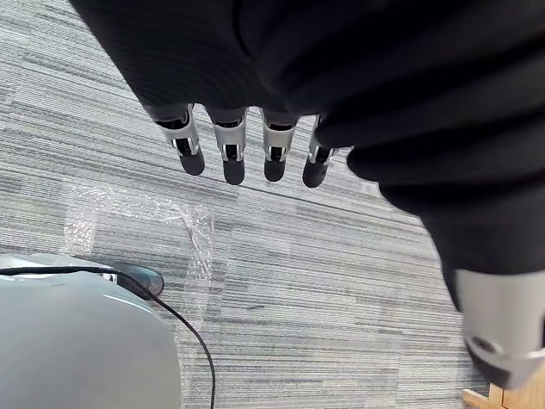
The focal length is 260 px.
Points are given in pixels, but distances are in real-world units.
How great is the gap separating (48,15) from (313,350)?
940mm

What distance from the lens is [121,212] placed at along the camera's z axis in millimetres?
535

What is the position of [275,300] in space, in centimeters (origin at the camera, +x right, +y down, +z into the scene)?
(0.7, 23.4, 63.1)

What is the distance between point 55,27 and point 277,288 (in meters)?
0.722

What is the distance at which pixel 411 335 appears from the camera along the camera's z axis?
2.524 ft

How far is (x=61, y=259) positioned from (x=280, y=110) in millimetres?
579

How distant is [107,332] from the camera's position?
0.201 m

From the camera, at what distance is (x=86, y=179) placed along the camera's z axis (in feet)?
1.712

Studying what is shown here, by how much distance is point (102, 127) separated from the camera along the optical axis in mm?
540

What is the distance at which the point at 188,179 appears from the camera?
58.4 cm

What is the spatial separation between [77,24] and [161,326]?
0.636 m

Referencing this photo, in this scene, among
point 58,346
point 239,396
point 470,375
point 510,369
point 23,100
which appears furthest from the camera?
point 470,375

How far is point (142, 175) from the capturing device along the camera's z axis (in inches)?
21.81

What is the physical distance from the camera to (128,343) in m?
0.211

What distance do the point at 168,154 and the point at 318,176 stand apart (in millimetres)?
481

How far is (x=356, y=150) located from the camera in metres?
0.060

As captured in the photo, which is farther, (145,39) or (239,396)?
(239,396)

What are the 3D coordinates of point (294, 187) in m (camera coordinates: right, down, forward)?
(0.059, -0.045, 0.671)

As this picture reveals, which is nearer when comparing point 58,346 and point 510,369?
point 510,369

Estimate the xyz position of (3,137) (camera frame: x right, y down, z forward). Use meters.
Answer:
(-0.494, -0.123, 0.486)

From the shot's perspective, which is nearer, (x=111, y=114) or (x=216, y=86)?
(x=216, y=86)

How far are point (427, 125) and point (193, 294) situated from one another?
601 millimetres

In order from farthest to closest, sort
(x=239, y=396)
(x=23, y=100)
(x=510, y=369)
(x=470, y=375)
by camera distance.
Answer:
(x=470, y=375) > (x=239, y=396) > (x=23, y=100) > (x=510, y=369)
